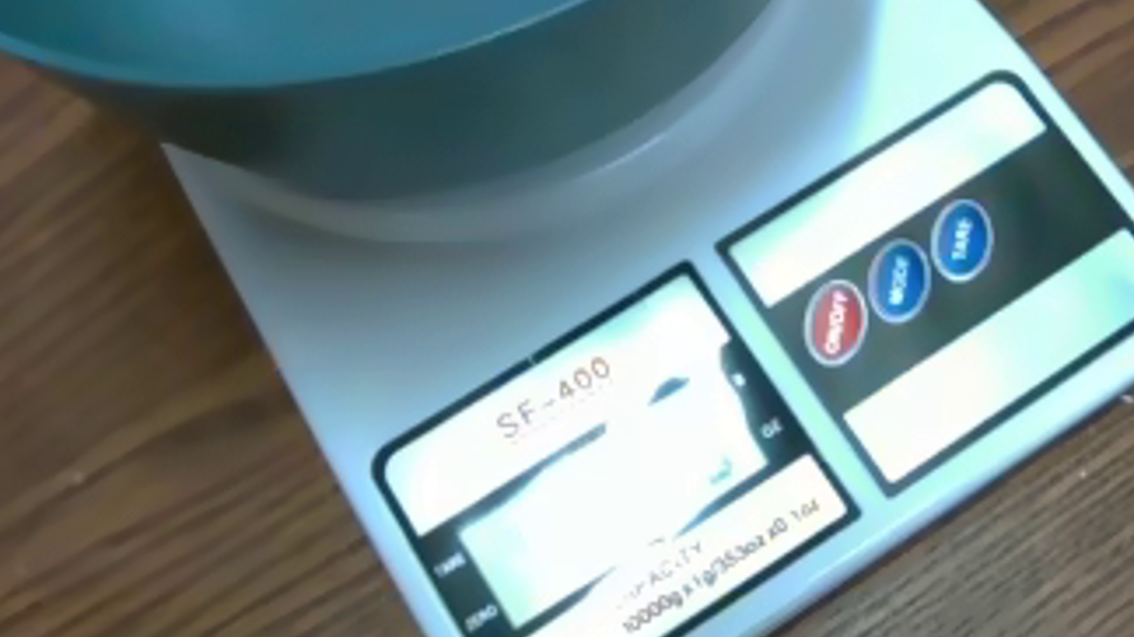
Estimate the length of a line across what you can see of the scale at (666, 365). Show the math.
Actual span ≈ 15.0 cm
Opposite edges: (340, 476), (1035, 70)
Span in the image = √((1035 − 340)² + (476 − 70)²) = 805 px
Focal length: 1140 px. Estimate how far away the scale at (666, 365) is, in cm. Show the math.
Distance = focal length × actual span / span in the image = 1140 × 15.0 / 805 = 21.2 cm
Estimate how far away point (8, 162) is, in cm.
25.3
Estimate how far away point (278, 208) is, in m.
0.216
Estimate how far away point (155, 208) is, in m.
0.246
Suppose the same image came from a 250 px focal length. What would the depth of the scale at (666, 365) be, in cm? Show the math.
Distance = focal length × actual span / span in the image = 250 × 15.0 / 805 = 4.7 cm
